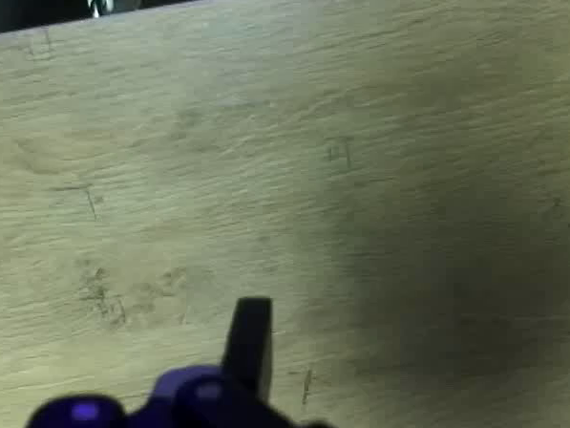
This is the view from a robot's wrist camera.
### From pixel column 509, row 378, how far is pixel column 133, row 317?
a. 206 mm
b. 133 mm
a. 206 mm

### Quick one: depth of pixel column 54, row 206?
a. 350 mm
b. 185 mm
a. 350 mm

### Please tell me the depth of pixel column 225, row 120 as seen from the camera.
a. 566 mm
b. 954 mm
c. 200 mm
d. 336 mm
d. 336 mm

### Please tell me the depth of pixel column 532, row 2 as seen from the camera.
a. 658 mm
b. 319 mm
b. 319 mm

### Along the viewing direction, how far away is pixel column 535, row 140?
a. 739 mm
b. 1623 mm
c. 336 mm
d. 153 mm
c. 336 mm

